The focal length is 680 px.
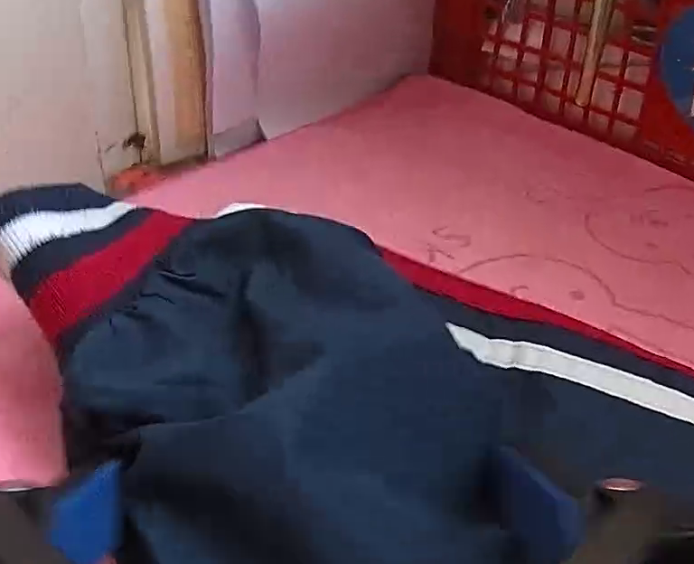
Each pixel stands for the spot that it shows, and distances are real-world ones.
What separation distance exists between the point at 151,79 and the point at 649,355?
0.221m

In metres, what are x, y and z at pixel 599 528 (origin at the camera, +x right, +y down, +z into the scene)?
(0.036, 0.035, 0.087)

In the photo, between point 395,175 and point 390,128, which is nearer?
point 395,175

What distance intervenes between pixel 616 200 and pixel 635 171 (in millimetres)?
31

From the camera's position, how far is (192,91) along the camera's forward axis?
0.284 meters

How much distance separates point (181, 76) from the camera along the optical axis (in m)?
0.277

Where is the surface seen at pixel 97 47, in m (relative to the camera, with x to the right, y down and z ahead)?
(-0.100, -0.095, 0.248)

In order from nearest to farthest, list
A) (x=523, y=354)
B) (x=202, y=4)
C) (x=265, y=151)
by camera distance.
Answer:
1. (x=523, y=354)
2. (x=202, y=4)
3. (x=265, y=151)

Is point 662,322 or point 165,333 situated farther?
point 662,322

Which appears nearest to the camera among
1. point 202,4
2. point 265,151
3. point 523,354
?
point 523,354

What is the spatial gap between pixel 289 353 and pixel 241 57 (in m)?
0.186

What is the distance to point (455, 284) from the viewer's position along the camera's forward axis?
0.223m

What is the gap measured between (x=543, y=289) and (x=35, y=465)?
6.51 inches

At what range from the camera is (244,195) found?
26.3 cm

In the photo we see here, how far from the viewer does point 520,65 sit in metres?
0.342

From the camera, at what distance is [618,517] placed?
8.9 centimetres

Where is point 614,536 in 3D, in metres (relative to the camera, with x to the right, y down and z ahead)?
(0.037, 0.035, 0.084)

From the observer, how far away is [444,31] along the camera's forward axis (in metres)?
0.364

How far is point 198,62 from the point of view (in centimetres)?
28.0

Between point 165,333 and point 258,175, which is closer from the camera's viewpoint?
point 165,333

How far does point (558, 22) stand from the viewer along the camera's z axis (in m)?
0.314

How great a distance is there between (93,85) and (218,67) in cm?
5.5

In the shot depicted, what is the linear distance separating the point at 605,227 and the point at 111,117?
8.18 inches
